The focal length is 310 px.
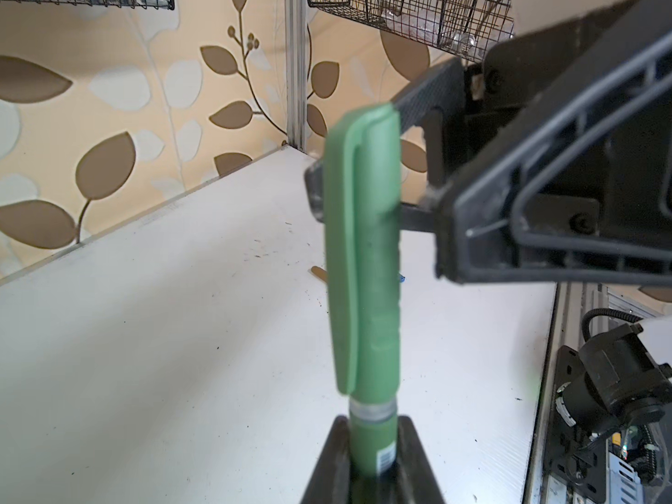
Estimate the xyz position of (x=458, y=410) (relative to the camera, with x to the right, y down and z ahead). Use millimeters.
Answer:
(166, 199, 390)

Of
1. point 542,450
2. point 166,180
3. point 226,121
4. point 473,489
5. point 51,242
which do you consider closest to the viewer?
point 473,489

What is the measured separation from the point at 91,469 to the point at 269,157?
24.35 inches

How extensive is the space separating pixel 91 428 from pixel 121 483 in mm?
70

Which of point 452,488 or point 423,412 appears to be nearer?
point 452,488

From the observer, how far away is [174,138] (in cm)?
62.3

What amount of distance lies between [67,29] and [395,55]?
0.513 meters

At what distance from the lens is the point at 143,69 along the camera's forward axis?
1.760 ft

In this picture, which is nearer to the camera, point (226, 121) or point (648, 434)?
point (648, 434)

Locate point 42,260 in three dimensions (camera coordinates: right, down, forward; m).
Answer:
(-0.447, 0.013, 0.537)

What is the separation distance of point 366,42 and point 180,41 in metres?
0.347

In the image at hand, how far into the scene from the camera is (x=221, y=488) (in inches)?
13.00

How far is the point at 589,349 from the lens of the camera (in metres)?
0.338

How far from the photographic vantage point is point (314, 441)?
0.361 meters

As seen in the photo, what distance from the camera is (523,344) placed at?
0.466 m

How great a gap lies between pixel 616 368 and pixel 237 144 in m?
0.776

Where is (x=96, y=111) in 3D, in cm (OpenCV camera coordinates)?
(-35.1, -19.6, 51.3)

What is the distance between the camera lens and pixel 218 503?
1.056 ft

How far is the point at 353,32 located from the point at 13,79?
1.779 ft

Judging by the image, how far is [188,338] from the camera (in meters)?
0.444

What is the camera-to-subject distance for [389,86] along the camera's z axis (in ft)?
2.182

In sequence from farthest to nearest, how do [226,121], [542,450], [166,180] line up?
[226,121], [166,180], [542,450]

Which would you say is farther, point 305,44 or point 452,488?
point 305,44
